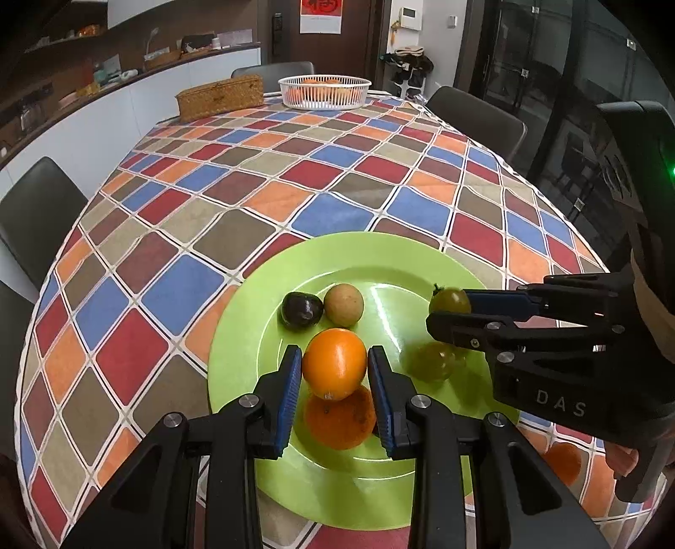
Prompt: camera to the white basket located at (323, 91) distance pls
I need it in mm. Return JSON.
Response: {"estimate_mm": 536}

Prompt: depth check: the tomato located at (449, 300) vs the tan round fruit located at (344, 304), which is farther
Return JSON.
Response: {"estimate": "tan round fruit"}

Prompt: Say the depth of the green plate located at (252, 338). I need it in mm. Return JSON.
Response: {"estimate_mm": 165}

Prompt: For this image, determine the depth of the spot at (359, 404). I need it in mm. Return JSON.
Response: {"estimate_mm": 119}

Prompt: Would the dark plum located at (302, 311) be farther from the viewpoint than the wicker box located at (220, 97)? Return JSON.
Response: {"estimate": false}

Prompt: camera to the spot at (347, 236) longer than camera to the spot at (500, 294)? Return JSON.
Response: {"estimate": true}

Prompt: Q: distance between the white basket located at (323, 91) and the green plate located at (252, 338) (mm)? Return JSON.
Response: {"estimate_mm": 660}

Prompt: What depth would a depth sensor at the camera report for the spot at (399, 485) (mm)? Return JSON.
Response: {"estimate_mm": 113}

